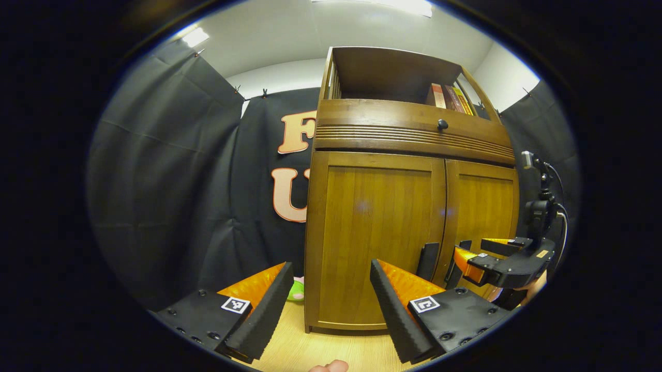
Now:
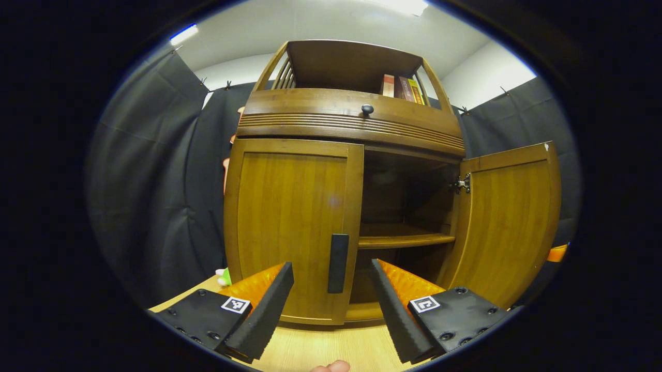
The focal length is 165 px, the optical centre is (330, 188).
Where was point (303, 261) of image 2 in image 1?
hidden
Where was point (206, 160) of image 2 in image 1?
[251, 171]
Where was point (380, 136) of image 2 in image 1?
[456, 150]
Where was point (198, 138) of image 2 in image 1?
[241, 148]
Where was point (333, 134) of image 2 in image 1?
[416, 148]
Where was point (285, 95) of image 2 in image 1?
[359, 106]
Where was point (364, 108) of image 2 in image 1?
[439, 123]
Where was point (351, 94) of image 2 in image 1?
[422, 108]
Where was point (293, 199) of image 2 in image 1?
[385, 214]
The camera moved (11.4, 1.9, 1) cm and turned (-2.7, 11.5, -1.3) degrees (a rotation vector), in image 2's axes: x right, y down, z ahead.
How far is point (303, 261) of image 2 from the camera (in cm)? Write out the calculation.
Same point in image 1: hidden, so can't triangulate
Estimated depth ≈ 31.0 cm
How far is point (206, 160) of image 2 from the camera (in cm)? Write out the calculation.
Same point in image 1: (251, 171)
Lens distortion: too large to triangulate
Estimated depth ≈ 80.6 cm
